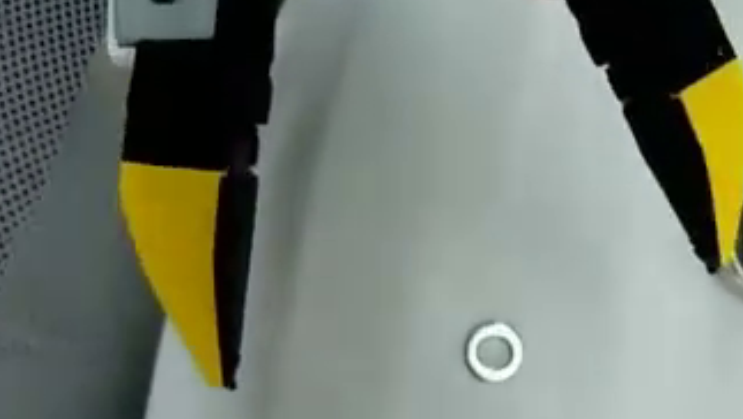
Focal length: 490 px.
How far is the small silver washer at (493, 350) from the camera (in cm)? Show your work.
Actual span ≈ 1.9 cm
Opposite edges: (493, 323), (493, 383)
Apparent span = 383 - 323 = 60 px
Distance = focal length * actual span / apparent span = 490 * 1.9 / 60 = 15.5 cm
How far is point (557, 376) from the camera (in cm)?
15.2
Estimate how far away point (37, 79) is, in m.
0.13
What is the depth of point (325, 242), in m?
0.17
